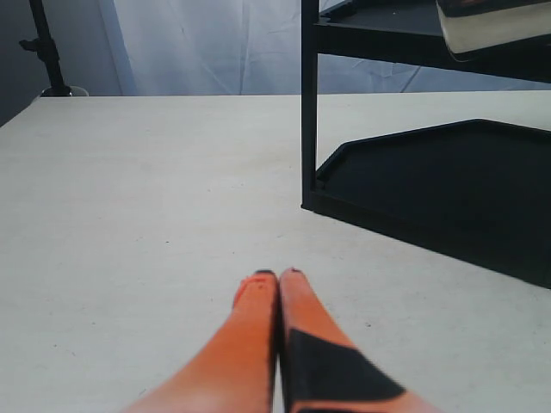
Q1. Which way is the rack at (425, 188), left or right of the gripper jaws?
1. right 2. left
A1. 1

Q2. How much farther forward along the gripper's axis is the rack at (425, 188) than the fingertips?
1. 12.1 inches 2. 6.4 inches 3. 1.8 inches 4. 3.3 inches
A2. 1

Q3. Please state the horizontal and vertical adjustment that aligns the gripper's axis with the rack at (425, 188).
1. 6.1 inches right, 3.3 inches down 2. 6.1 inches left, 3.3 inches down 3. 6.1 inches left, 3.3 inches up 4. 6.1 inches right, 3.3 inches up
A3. 1

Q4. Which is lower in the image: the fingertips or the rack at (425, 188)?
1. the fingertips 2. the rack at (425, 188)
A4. 1

